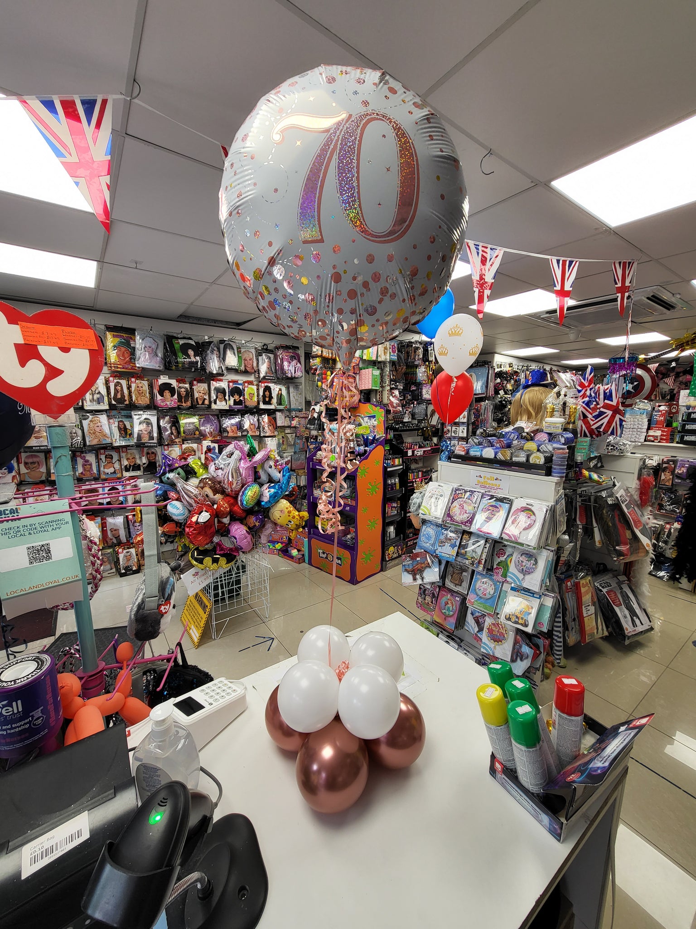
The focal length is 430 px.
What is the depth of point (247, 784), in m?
0.689
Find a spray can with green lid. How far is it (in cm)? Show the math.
Pixel: (546, 736)
Edges: (515, 677), (558, 772)
Span in pixels = √((558 − 515)² + (772 − 677)²) = 104 px
Real span ≈ 15.7 cm
Distance from the camera = focal length × real span ÷ span in pixels = 430 × 15.7 ÷ 104 = 64.9 cm
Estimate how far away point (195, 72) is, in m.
0.973
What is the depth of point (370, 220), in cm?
54.8
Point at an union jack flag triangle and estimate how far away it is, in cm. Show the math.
Pixel: (79, 143)
Edges: (59, 97), (108, 231)
Span in pixels = √((108 − 59)² + (231 − 97)²) = 143 px
Real span ≈ 32.4 cm
Distance from the camera = focal length × real span ÷ span in pixels = 430 × 32.4 ÷ 143 = 97.4 cm
